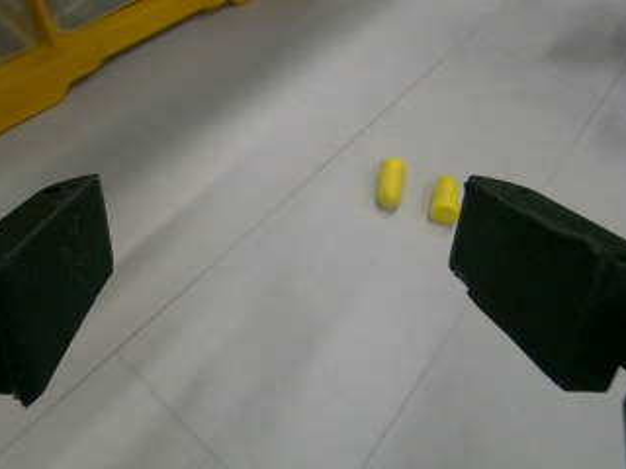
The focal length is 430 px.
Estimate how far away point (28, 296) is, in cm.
7.2
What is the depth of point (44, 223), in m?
0.077
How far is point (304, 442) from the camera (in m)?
0.147
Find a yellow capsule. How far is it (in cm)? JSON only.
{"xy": [443, 213], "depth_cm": 19.8}
